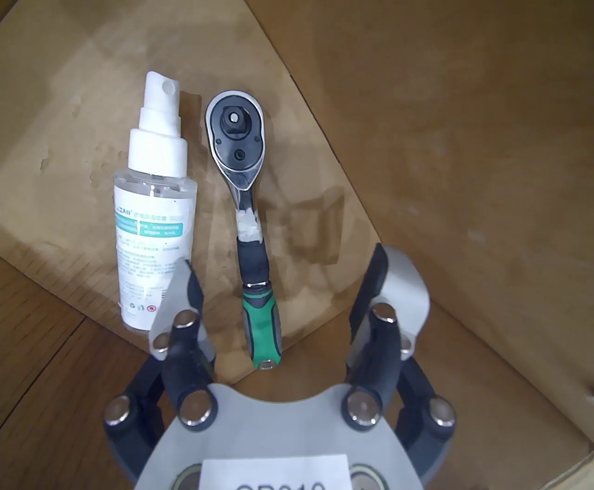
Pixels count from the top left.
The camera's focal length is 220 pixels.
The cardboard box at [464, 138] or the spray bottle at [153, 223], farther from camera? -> Between the cardboard box at [464, 138] and the spray bottle at [153, 223], the one lying at greater depth is the spray bottle.
